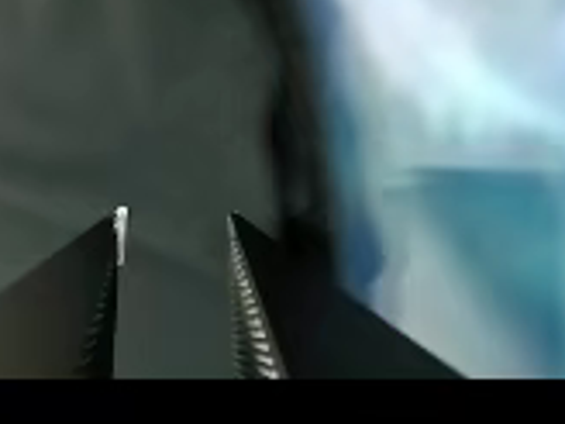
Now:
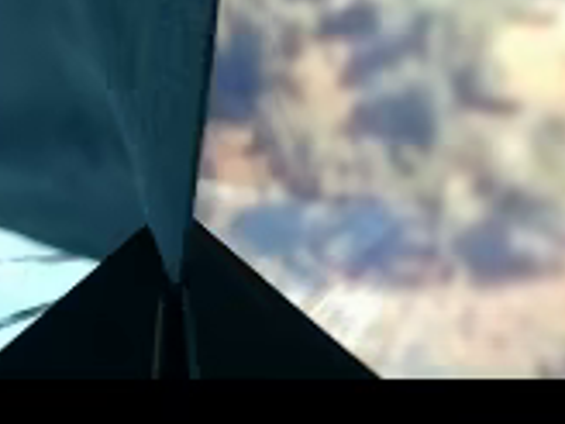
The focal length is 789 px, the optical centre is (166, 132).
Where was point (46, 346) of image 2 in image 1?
on the gripper
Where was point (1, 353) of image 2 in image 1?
on the gripper
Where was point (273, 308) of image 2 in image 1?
on the gripper
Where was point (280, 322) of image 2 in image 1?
on the gripper
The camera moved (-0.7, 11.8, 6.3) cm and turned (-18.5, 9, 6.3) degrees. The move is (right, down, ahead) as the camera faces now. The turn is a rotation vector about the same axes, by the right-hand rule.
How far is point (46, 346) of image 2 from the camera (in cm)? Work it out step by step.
Same point in image 1: it moves with the camera, so can't triangulate
Estimated depth ≈ 12.8 cm
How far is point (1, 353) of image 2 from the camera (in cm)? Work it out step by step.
Same point in image 1: it moves with the camera, so can't triangulate
Estimated depth ≈ 12.8 cm
